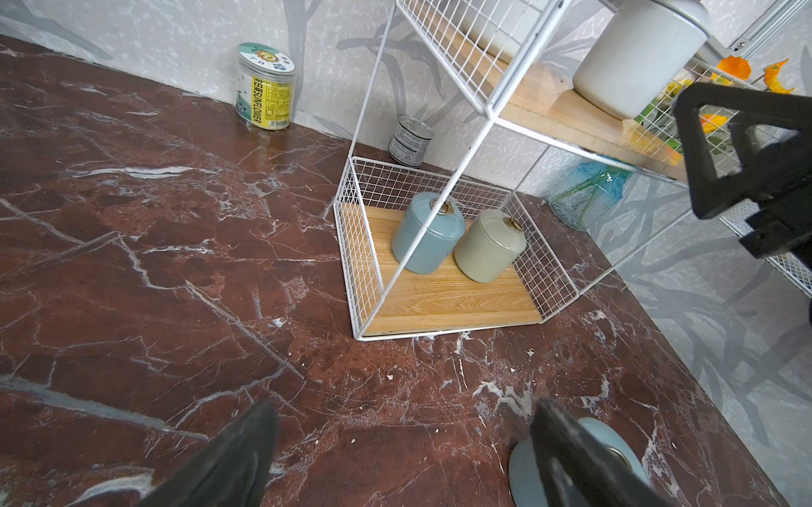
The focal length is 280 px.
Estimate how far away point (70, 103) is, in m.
0.334
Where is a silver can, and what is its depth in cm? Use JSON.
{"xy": [412, 138], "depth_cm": 53.1}
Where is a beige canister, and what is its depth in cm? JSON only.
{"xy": [492, 243], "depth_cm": 37.5}
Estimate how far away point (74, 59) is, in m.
0.378
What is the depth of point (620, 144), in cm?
20.2
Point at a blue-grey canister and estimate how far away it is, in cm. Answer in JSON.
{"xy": [446, 229], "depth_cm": 33.7}
